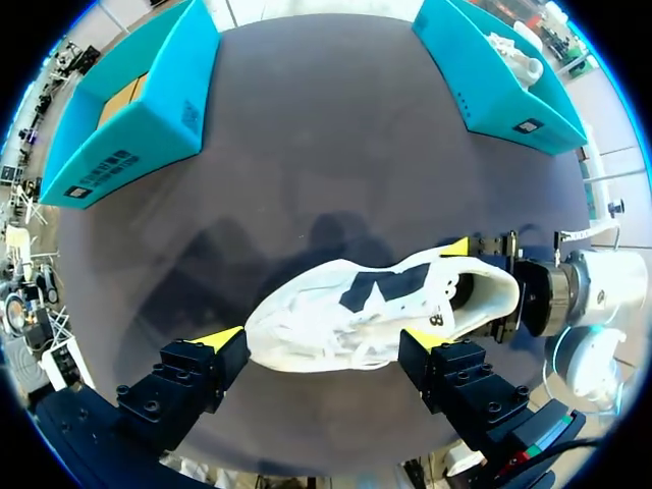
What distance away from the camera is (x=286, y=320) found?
0.606 ft

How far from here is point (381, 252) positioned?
25.3cm

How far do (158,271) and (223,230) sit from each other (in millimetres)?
129

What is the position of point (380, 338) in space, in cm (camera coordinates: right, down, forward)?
(4.7, 7.4, 16.4)

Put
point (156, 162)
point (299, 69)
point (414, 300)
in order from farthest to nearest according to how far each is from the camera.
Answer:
point (299, 69)
point (156, 162)
point (414, 300)

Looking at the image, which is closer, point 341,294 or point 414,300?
point 414,300

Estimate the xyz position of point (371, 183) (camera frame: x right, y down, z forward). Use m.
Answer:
(0.058, -0.080, 0.251)

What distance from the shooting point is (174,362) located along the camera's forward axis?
6.1 centimetres

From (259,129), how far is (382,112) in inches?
6.69

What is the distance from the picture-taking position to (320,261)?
252 millimetres

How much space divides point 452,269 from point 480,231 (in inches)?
5.57

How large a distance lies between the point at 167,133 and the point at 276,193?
0.159 meters

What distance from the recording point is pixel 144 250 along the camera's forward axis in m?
0.243

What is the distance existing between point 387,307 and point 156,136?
0.301m

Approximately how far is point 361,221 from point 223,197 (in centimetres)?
17.4

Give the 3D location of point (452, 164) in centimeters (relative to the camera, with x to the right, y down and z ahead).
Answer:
(18.6, -12.3, 25.3)

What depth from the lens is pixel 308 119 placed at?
0.246 meters

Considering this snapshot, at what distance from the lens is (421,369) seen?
77 millimetres

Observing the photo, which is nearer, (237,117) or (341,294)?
(341,294)

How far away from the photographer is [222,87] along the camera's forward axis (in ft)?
0.783

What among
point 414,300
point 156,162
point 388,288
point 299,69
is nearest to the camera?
point 414,300

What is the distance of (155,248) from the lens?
0.800 feet

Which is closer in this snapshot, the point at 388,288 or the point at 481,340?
the point at 388,288
